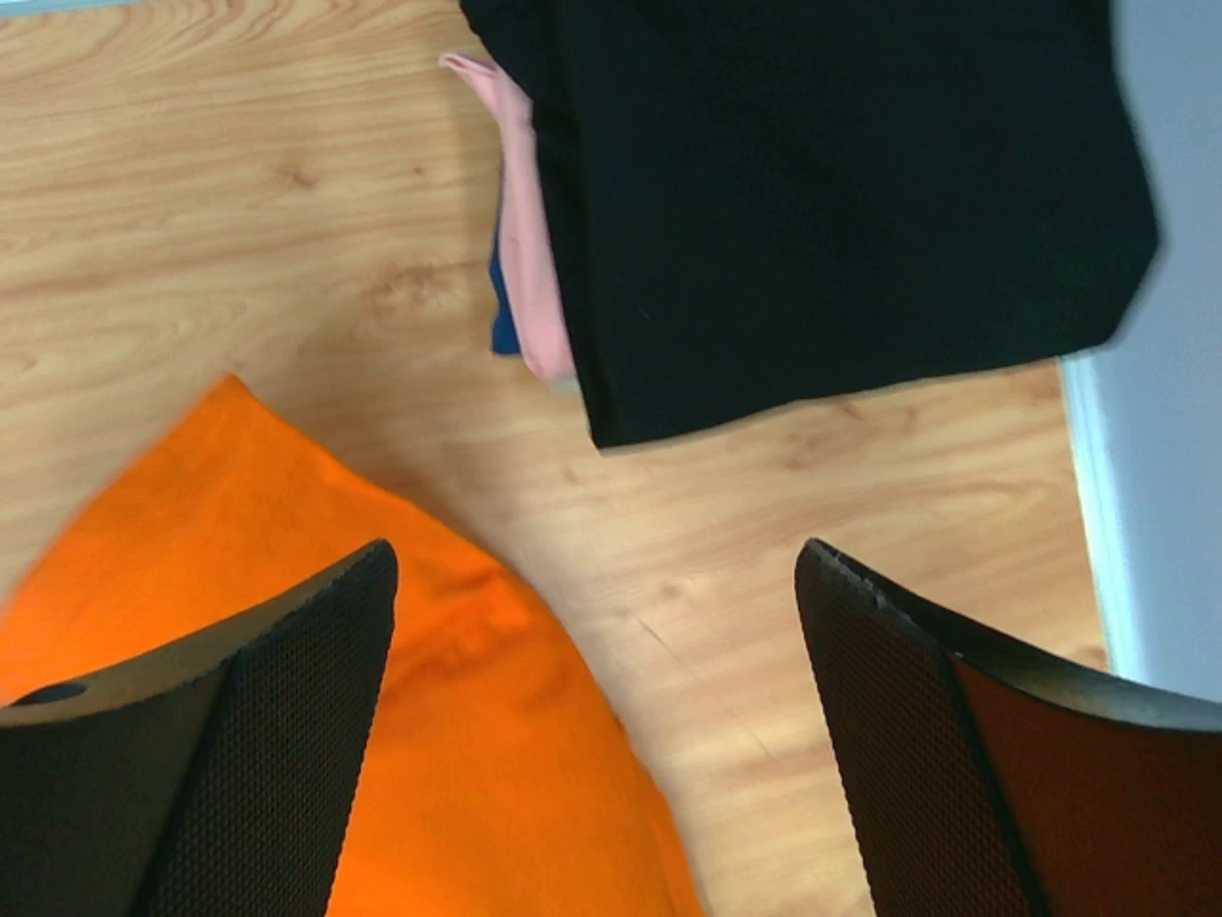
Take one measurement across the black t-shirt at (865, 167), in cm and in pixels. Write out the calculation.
Actual size ≈ 25.7 cm
Edge pixels: (498, 231), (1130, 122)
Size in the image = √((1130 - 498)² + (231 - 122)²) = 641 px
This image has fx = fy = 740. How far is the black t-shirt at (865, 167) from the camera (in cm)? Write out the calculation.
Depth = focal length × actual size / size in the image = 740 × 25.7 / 641 = 29.7 cm
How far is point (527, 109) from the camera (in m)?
0.28
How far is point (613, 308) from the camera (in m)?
0.27
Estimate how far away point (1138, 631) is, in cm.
47.4
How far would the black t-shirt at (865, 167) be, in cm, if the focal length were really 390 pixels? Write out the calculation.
Depth = focal length × actual size / size in the image = 390 × 25.7 / 641 = 15.6 cm
